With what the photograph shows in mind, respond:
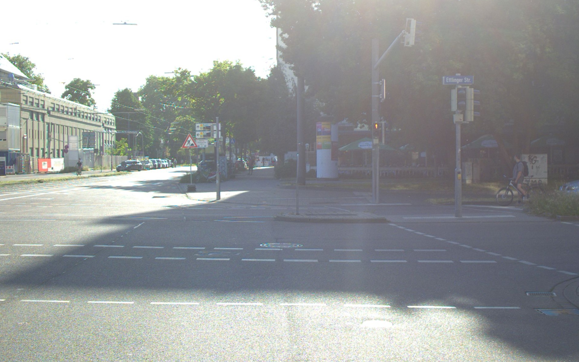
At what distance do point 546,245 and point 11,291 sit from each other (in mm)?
10498

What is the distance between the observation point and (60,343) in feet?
29.5

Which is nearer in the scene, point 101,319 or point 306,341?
point 306,341

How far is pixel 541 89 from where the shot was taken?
4867cm

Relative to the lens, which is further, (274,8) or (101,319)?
(274,8)

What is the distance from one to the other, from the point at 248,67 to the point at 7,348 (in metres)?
68.4

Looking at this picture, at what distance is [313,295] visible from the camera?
12301mm

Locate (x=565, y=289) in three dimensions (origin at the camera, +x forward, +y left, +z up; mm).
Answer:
(13287, -3494, -1366)

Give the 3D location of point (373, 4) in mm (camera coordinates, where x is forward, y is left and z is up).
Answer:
(46769, -3753, 7811)

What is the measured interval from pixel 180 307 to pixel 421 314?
2555 mm

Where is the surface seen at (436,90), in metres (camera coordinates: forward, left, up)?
(44.14, -6.19, 3.79)

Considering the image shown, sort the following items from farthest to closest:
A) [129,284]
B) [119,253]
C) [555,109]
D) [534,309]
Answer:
[555,109] → [119,253] → [129,284] → [534,309]

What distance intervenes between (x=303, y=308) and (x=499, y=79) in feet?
110

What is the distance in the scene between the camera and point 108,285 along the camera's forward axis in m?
13.0

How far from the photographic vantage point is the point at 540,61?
42.3 meters

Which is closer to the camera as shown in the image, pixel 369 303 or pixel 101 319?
pixel 101 319

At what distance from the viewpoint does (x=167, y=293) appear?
1242 centimetres

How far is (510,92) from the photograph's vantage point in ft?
147

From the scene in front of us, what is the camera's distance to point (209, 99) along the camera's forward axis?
79.2m

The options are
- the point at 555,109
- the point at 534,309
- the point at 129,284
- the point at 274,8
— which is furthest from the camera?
the point at 274,8

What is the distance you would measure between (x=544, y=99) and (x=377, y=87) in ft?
26.5

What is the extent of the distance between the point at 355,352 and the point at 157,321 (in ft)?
7.91

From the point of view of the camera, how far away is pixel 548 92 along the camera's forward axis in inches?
1801
